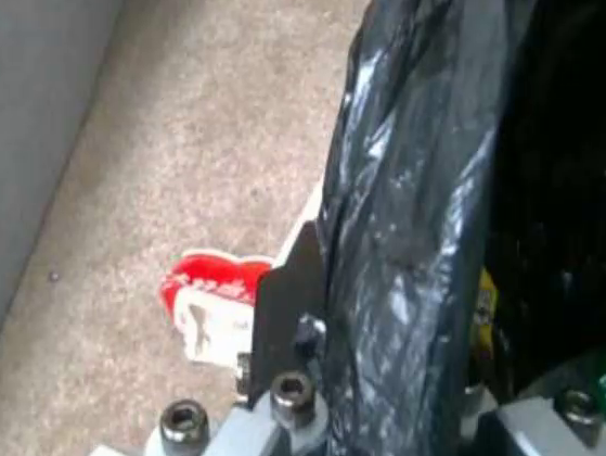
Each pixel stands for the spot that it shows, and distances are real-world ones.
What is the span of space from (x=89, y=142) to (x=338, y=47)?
297mm

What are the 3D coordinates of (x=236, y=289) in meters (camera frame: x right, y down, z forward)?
(-0.055, 0.038, 0.431)

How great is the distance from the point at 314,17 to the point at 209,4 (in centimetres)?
15.0

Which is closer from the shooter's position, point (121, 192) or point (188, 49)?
point (121, 192)

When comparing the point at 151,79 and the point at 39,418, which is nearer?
the point at 39,418

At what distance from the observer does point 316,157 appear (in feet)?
1.738

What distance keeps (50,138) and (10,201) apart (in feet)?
0.267

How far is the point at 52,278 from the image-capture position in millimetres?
510

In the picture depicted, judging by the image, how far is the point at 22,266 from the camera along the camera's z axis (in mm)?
514

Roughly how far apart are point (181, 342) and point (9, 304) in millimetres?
187

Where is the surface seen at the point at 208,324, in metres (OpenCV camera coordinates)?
(-0.076, 0.058, 0.419)

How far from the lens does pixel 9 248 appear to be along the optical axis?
49.2 centimetres

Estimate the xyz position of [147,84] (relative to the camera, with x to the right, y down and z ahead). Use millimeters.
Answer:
(-188, -130, 637)

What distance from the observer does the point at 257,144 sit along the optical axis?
552 millimetres

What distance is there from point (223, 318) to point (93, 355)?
137 mm

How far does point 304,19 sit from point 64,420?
16.73 inches

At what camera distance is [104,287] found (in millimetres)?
495

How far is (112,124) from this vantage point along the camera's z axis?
24.14 inches

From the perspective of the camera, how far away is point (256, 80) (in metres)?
0.603

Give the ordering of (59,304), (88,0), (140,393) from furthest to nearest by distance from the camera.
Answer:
(88,0) > (59,304) > (140,393)

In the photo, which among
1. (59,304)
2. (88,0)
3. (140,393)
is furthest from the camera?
(88,0)

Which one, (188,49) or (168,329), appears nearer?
(168,329)

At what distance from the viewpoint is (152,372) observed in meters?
0.442
